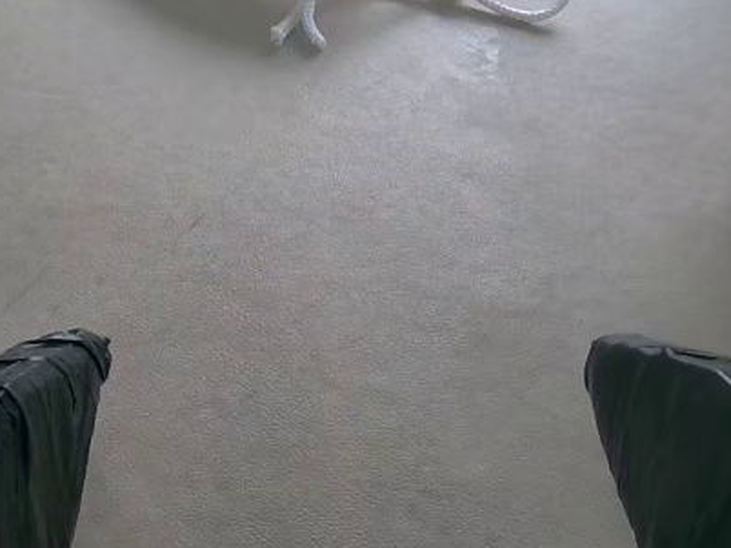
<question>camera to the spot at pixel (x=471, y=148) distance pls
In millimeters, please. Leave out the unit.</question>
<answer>198</answer>
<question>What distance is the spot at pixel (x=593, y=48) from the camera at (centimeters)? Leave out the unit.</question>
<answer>23.2</answer>
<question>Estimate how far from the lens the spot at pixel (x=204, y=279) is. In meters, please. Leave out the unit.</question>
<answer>0.160</answer>
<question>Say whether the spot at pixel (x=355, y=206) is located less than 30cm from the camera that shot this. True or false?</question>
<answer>true</answer>
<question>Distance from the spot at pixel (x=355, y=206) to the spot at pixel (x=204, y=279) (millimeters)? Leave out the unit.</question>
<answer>43</answer>
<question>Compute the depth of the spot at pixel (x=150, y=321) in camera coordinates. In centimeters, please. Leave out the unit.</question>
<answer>15.1</answer>
